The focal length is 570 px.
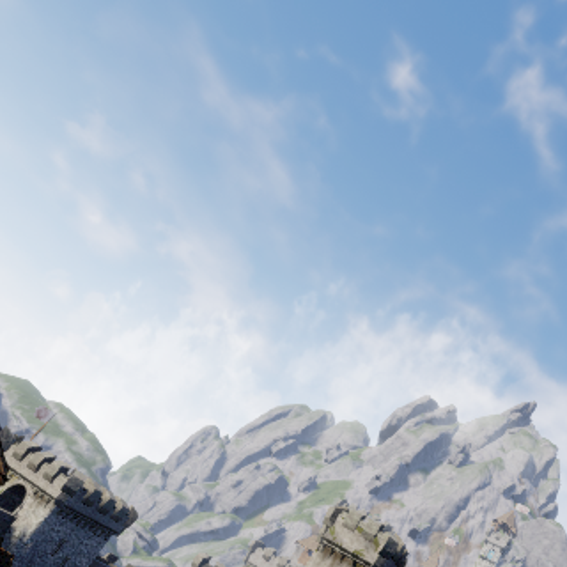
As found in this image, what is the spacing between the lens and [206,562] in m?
70.8

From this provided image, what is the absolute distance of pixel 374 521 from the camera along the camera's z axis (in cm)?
5081

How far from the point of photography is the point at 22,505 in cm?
5713

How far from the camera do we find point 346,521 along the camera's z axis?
2037 inches

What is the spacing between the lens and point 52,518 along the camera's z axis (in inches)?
2205

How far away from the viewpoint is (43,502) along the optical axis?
186ft

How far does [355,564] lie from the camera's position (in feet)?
163

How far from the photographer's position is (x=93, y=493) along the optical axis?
2278 inches

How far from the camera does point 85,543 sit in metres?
60.0
